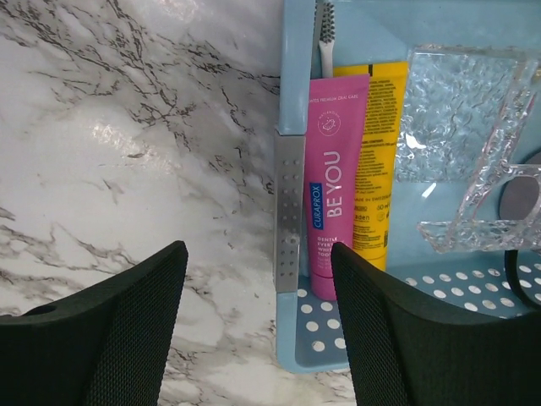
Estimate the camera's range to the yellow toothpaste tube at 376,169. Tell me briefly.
Somewhere near 210 millimetres.

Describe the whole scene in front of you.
A light blue plastic basket with a perforated side sits on a white marbled surface with grey veins. Inside it are a pink tube, a yellow tube, the head of a brush and a clear textured object. Two dark gripper fingers reach in from the bottom of the picture, with the basket's edge between them.

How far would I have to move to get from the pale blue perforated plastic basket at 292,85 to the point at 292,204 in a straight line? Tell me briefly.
~50 millimetres

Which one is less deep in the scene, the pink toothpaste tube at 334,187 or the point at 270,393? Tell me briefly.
Closer: the pink toothpaste tube at 334,187

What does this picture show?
It shows your dark gripper fingers at the edge of a light blue basket of toiletries on a white marbled surface.

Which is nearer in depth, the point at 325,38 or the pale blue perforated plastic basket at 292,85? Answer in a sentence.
The pale blue perforated plastic basket is closer.

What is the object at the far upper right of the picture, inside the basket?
It is a clear, transparent object with a rippled texture.

